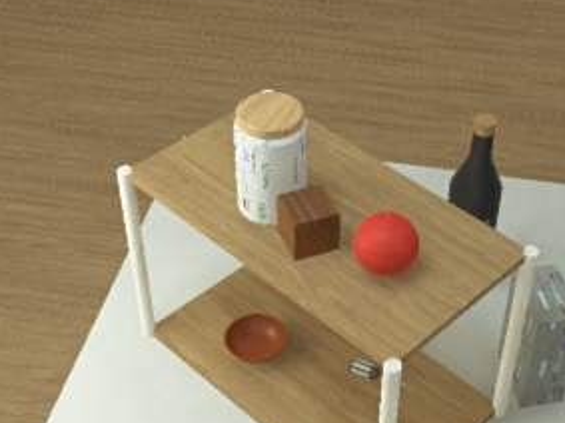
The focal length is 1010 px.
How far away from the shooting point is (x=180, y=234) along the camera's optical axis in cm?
163.5

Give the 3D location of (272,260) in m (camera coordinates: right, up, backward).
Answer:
(-0.011, -0.056, -1.153)

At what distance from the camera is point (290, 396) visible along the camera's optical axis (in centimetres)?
136.9

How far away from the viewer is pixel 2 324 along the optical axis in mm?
2382

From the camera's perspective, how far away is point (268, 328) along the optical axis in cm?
144.7

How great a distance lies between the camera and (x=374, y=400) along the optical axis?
1.359 m

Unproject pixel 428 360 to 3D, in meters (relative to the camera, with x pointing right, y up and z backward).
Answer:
(0.205, -0.210, -1.410)

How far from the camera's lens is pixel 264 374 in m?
1.399

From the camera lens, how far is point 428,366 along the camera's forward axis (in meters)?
1.402

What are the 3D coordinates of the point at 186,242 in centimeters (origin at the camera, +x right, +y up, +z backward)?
(-15.0, -4.9, -162.0)

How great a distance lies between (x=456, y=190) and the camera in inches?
55.52

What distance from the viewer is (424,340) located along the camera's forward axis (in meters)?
1.059
